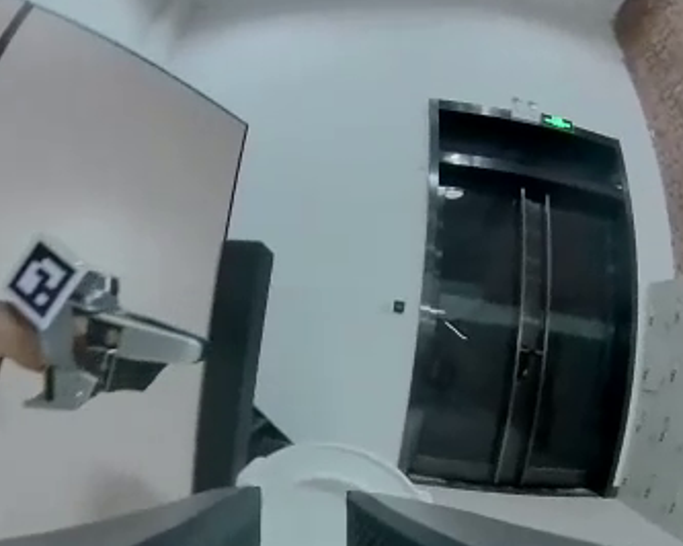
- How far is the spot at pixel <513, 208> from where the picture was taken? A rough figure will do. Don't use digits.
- two hundred sixty-three centimetres
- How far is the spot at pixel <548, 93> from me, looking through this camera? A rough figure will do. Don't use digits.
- two hundred seventy-three centimetres
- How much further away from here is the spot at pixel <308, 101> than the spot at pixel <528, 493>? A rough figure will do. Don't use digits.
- ninety-four centimetres
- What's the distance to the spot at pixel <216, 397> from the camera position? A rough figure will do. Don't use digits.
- ninety-six centimetres
